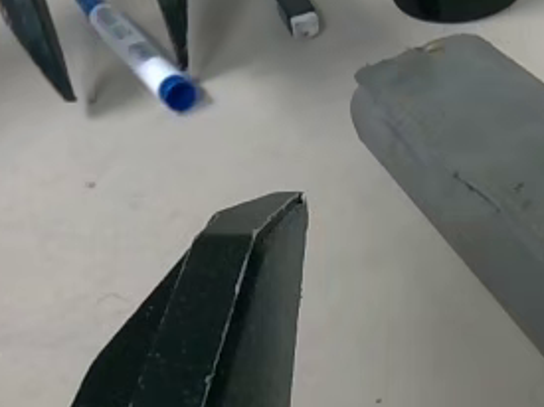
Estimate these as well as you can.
Q: Range to the surface at (222, 42)? Report lengths in mm.
A: 339 mm
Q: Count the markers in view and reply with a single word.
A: One
Q: Does the gap between the lens and the spot seen at (539, 202) exceed 500 mm? Reply YES or NO.
A: NO
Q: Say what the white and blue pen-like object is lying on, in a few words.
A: A pale, off-white surface
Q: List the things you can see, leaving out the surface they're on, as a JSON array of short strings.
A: ["dark pointed gripper finger in the foreground", "grey rounded-end object at the right", "white and blue marker", "two dark pointed tips at the top left", "small black and white object at the top", "black rounded object at the top right"]
